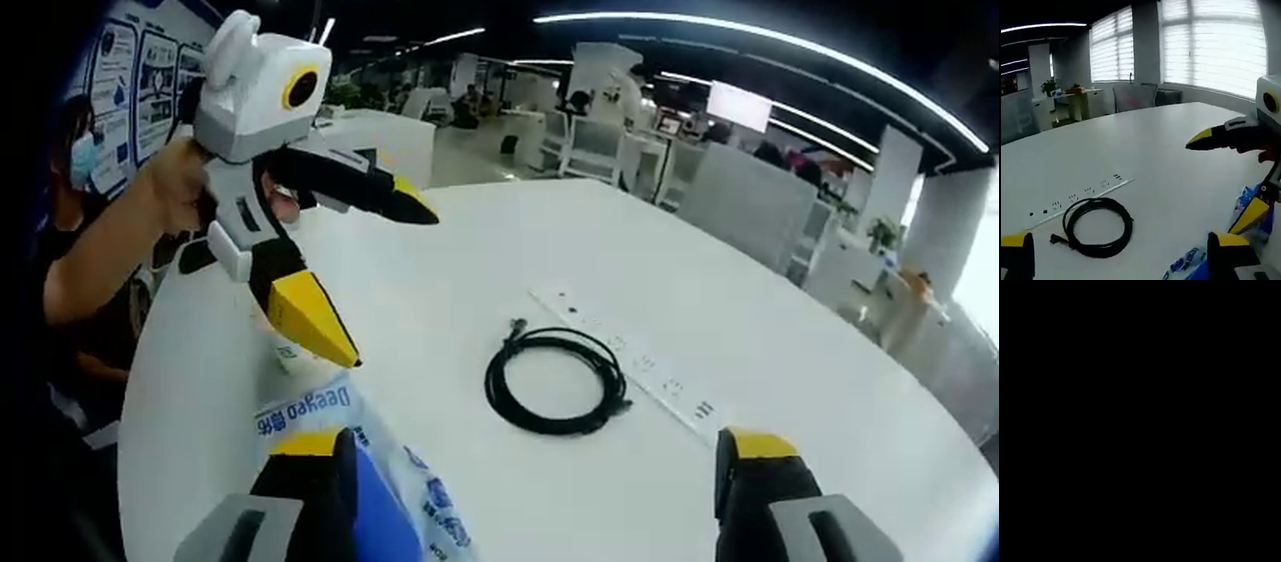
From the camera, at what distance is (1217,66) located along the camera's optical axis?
6.300 ft

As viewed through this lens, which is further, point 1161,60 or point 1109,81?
point 1109,81

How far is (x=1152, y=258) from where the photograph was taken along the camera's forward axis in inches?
7.89

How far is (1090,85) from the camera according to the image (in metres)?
4.344

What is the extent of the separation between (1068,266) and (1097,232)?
84mm

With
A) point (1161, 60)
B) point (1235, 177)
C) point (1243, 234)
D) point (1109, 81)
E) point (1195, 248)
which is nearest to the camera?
point (1195, 248)

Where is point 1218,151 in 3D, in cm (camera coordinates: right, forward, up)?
(29.5, 56.2, -3.7)

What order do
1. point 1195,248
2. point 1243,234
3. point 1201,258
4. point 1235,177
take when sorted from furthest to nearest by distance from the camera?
point 1235,177, point 1243,234, point 1195,248, point 1201,258

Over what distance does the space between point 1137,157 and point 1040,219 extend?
1.085ft

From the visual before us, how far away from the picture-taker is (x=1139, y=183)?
1.246ft

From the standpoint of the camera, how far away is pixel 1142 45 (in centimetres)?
271.3

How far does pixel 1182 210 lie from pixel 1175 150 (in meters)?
0.274

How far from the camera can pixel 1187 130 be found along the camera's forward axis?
0.773 m

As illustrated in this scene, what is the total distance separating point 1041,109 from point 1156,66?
2169 millimetres

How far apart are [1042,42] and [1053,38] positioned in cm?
51.0

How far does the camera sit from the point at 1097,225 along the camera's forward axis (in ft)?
0.841

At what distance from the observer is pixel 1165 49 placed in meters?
2.444

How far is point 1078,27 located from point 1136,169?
532.4 centimetres

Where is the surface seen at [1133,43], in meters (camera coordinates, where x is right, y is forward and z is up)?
(-0.109, 2.900, 1.999)

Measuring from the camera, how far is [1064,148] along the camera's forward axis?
1.807 ft

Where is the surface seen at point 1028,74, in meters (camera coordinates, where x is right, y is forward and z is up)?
(-3.711, 4.255, 2.408)

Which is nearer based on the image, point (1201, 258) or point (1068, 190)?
point (1201, 258)

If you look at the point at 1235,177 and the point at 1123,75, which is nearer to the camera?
the point at 1235,177
